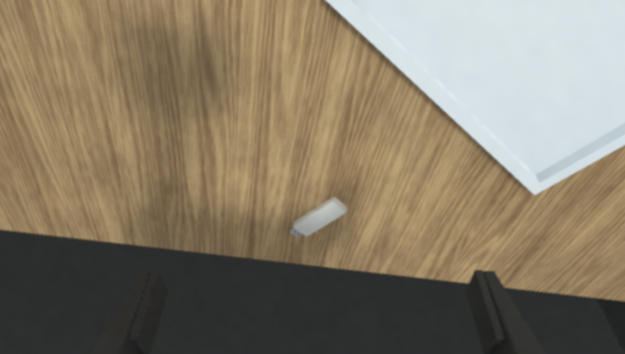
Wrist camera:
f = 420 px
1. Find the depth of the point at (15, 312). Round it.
Approx. 194 cm
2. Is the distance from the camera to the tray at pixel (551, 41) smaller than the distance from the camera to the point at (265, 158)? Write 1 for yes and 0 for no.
1
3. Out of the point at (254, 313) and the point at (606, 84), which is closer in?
The point at (606, 84)
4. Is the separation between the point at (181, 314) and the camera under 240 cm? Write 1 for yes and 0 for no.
1
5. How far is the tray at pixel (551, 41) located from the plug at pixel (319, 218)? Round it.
Approx. 16 cm
